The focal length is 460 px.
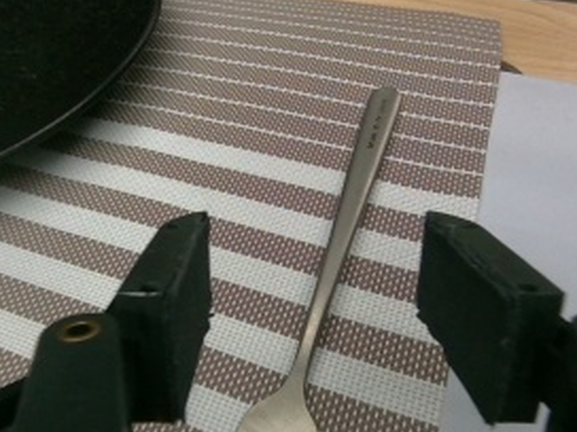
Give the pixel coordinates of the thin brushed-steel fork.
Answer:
(351,206)

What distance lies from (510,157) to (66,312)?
0.169 meters

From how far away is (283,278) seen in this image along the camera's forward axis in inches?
6.04

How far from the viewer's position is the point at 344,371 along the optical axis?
0.136 metres

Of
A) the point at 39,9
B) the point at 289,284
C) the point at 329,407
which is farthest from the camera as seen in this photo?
the point at 39,9

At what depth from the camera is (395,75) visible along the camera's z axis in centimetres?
20.7

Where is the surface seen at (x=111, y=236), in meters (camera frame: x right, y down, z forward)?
(-0.065, 0.007, 0.167)

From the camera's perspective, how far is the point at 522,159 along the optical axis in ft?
0.578

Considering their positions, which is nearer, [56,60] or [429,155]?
[429,155]

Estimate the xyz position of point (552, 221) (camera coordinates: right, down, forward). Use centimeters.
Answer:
(9.1, 0.2, 16.0)

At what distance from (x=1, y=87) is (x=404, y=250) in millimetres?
193

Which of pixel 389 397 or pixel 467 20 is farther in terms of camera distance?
pixel 467 20

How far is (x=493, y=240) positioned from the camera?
8.8cm

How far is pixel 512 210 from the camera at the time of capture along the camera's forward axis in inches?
6.43

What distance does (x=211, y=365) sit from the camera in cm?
13.9

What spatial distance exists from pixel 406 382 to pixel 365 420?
0.016 meters

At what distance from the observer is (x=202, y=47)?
228mm

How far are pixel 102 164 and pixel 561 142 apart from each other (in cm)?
18.1
